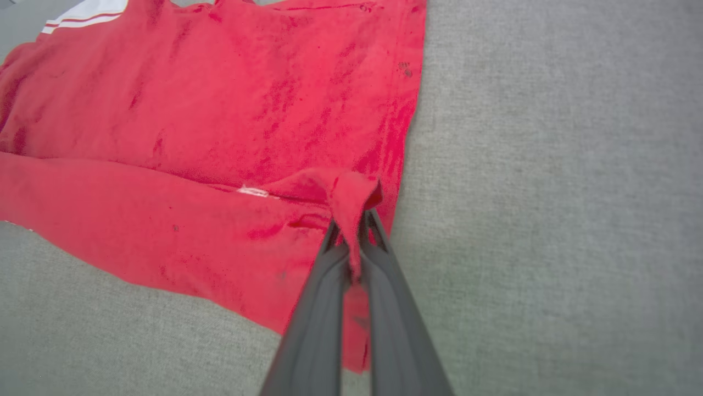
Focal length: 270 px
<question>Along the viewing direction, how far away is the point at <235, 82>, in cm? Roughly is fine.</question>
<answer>Its depth is about 19 cm.</answer>
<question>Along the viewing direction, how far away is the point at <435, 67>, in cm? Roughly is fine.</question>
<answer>Its depth is about 17 cm.</answer>
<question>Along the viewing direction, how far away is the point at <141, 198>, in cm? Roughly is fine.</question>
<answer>Its depth is about 17 cm.</answer>
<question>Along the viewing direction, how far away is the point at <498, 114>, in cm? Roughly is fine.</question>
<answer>Its depth is about 15 cm.</answer>
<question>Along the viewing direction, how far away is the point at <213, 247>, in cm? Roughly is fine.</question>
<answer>Its depth is about 16 cm.</answer>
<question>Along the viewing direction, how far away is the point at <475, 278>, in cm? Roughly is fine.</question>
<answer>Its depth is about 13 cm.</answer>
